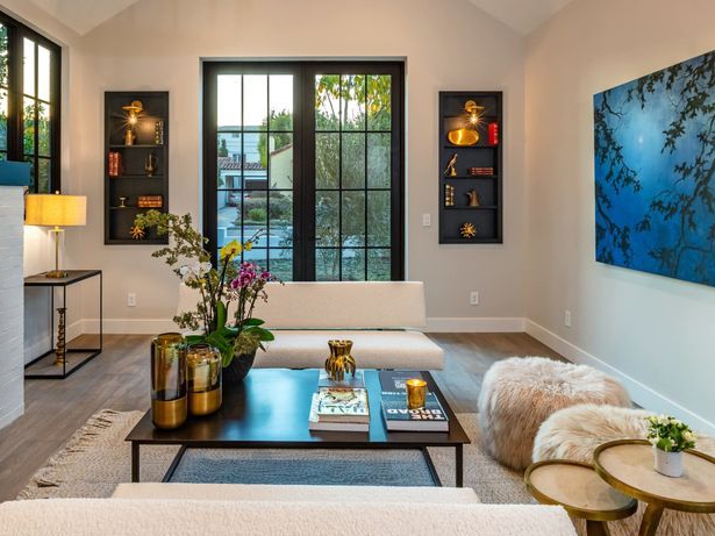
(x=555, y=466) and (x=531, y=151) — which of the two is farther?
(x=531, y=151)

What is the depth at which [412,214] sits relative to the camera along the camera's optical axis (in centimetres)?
541

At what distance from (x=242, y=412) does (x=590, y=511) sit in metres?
1.32

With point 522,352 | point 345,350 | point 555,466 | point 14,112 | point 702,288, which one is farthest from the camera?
point 522,352

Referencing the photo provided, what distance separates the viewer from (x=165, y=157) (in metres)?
5.13

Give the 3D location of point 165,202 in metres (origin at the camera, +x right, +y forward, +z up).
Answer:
(-1.73, 5.15, 0.59)

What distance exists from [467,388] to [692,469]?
2.51 m

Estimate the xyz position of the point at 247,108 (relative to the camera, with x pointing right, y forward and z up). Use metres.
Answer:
(-1.04, 5.36, 1.50)

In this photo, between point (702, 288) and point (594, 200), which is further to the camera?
point (594, 200)

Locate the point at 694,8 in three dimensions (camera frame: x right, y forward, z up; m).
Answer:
(1.72, 3.09, 1.34)

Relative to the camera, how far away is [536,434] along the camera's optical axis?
8.50 ft

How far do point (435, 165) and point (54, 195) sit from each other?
126 inches

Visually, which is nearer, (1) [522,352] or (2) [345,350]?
(2) [345,350]

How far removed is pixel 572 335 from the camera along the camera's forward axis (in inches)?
184

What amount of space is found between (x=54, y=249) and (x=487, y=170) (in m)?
3.84

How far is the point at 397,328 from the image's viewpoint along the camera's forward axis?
393 cm

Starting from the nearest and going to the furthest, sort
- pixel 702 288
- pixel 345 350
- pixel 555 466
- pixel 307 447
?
pixel 555 466 → pixel 307 447 → pixel 345 350 → pixel 702 288

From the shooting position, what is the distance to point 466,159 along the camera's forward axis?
550 centimetres

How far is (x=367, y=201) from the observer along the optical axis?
555 centimetres

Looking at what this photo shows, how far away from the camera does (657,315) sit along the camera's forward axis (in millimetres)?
3569

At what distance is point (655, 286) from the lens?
3.58m

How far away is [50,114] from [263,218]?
2.02 m

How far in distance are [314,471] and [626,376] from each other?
2.26 meters
